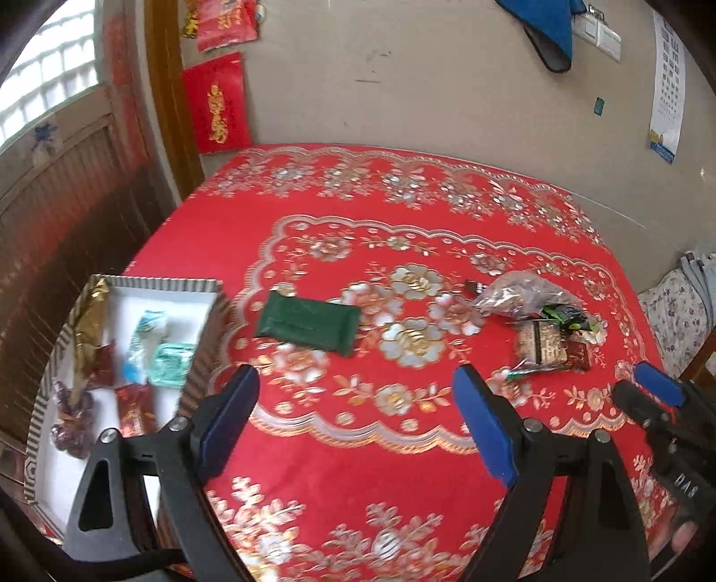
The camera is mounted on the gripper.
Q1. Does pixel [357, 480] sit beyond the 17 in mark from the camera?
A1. No

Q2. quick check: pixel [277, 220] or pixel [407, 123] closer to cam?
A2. Pixel [277, 220]

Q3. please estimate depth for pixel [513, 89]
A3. About 15.4 in

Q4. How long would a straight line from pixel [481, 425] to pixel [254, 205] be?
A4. About 16.1 in

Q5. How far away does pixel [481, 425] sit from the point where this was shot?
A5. About 3.2 in

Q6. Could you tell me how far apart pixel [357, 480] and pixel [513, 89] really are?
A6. About 27.8 in

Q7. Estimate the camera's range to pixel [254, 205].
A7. About 15.3 in

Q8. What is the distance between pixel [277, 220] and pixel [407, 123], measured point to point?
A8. About 15.0 in

